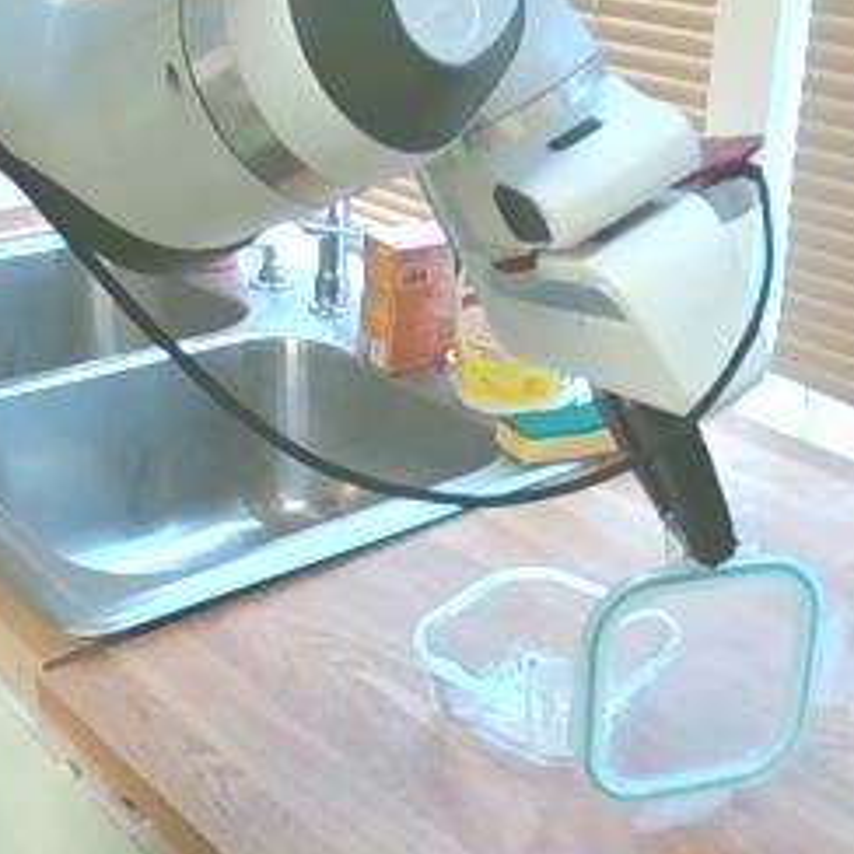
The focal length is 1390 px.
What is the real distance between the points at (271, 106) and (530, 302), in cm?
19.7
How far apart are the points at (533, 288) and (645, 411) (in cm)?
7.3
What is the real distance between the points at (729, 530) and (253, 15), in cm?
31.7
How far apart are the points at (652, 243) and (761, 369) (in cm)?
6.2
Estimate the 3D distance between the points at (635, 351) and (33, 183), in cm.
22.6
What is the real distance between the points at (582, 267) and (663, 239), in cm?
3.0
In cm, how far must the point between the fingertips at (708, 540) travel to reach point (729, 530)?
1.2
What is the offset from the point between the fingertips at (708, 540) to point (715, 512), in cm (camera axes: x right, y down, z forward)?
0.0, -1.2, -1.6
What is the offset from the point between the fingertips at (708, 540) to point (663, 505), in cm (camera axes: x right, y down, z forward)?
-2.2, -1.6, -0.8
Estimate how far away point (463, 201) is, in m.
0.53
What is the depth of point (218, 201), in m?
0.47
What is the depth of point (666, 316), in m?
0.49
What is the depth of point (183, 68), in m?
0.44
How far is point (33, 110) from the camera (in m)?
0.47
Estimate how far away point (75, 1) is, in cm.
48.6
